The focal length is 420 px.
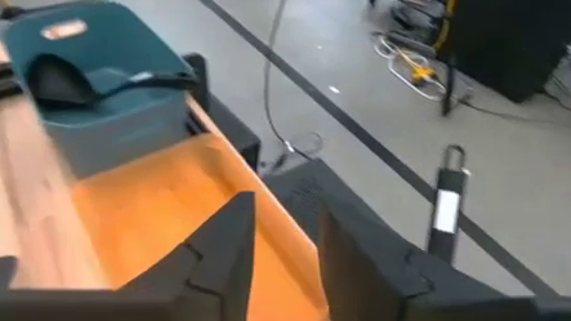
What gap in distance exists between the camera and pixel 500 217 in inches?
66.54

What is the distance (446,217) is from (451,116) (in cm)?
194.1

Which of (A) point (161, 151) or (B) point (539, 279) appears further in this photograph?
(B) point (539, 279)

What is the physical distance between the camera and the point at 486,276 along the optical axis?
150.2 cm

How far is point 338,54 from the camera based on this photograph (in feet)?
7.881

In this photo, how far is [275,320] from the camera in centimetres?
43.5

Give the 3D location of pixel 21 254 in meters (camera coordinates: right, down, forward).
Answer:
(-0.292, 0.104, 0.443)

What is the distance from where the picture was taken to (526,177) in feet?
6.099

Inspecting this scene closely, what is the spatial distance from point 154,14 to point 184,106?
2.303 meters

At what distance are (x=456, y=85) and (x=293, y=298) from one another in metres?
2.107

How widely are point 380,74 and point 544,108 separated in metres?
0.838

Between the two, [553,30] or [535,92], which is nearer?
[553,30]

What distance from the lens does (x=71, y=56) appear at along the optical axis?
62.6 cm

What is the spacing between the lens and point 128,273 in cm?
44.5

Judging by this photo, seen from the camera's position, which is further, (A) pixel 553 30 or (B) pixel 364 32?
(B) pixel 364 32

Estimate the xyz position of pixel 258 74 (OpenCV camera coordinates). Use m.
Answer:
(-0.148, -0.459, 2.198)

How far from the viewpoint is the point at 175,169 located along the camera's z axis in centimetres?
51.7
